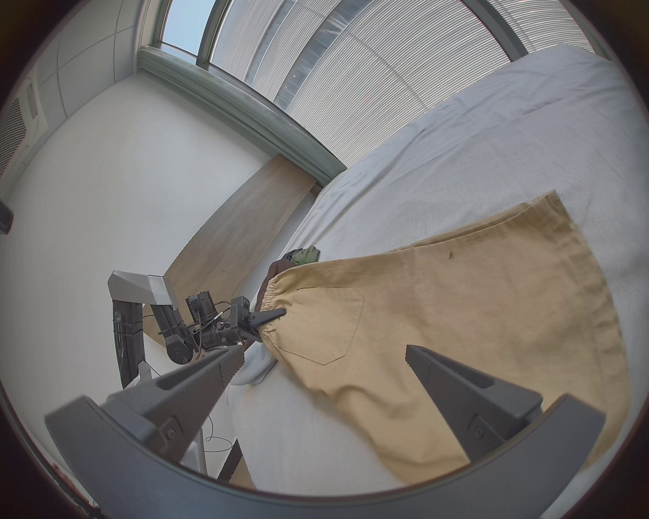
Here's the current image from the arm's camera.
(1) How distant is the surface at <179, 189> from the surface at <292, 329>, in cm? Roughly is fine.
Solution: Approx. 119 centimeters.
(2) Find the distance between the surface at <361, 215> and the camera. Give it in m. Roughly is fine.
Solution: Approx. 0.49 meters.
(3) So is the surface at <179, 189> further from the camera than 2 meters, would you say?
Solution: Nope.
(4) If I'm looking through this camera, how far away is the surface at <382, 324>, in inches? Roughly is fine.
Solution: Approx. 7 inches.
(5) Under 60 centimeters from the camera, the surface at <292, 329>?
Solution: Yep.
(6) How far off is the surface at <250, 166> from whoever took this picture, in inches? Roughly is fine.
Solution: Approx. 46 inches.
